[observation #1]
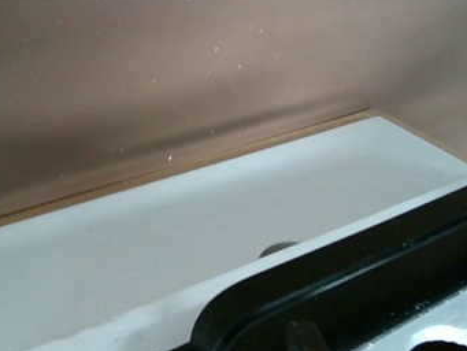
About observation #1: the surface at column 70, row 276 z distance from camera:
245 millimeters
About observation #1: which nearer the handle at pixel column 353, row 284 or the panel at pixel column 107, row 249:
the handle
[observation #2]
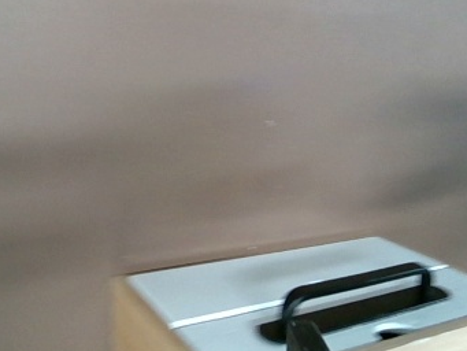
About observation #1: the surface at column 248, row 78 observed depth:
336 millimeters
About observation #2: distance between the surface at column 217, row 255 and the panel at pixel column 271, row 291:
93 millimeters
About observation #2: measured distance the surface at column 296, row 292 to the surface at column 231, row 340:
77 millimeters
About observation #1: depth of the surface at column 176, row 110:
314 millimeters
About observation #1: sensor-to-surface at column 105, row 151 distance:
299 millimeters
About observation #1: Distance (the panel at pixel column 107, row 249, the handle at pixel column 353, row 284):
116 millimeters
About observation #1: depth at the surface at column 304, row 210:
302 millimeters
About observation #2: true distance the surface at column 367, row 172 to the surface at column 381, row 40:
159 millimeters
